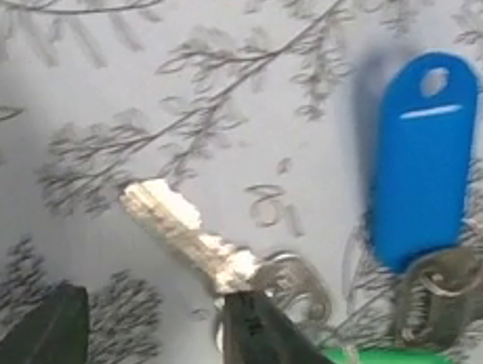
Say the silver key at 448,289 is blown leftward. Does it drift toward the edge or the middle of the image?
the middle

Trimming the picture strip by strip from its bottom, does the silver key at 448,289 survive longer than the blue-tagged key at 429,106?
no

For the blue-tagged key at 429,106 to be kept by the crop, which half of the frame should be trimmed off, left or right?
left

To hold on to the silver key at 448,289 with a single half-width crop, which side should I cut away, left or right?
left

